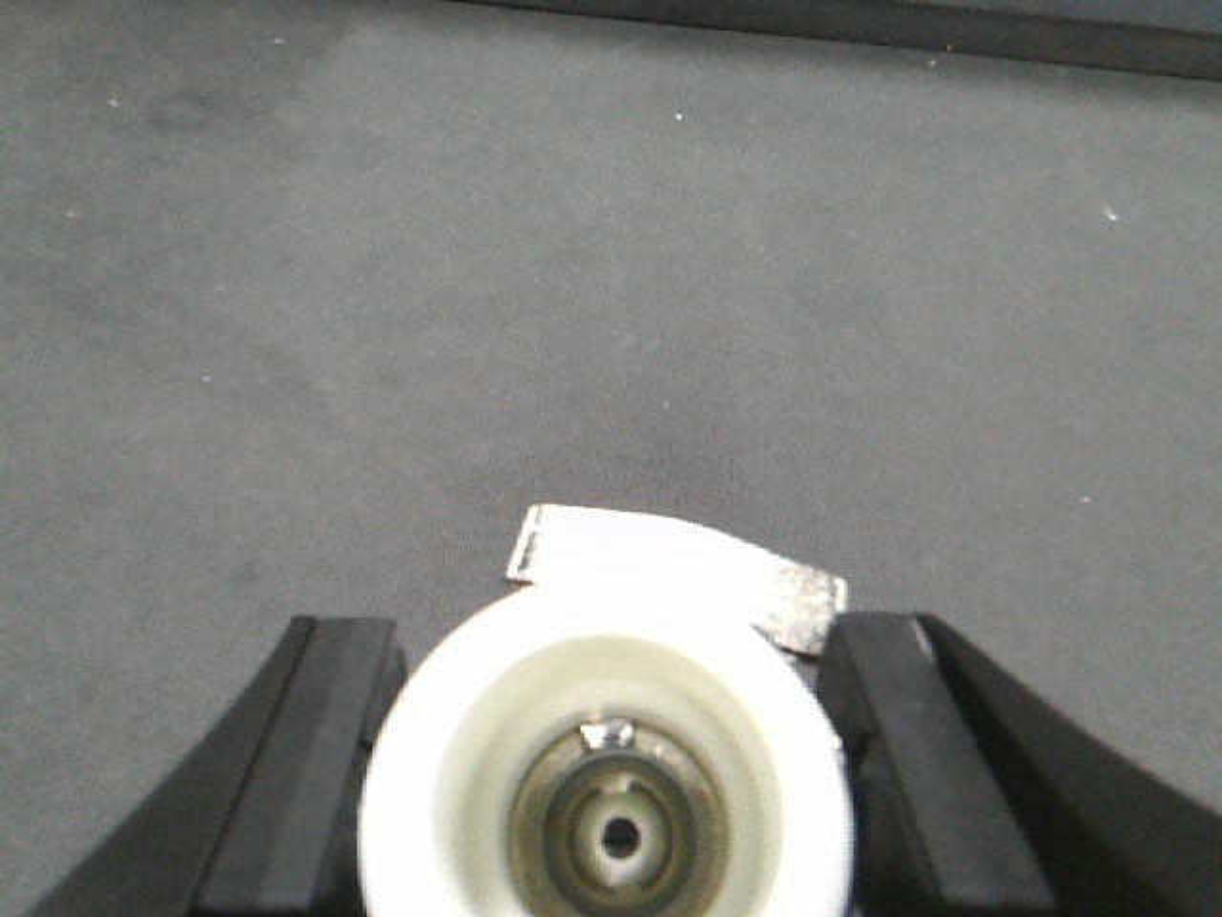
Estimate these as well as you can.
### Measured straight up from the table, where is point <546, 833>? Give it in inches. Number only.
12.8

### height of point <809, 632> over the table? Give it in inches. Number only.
6.4

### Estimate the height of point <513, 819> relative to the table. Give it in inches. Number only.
12.8

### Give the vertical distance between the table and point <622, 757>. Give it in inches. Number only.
12.9

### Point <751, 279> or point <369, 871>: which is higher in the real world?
point <369, 871>

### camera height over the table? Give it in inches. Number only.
17.3

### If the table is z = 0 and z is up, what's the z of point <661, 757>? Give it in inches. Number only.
12.9

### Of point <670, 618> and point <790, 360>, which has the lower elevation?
point <790, 360>

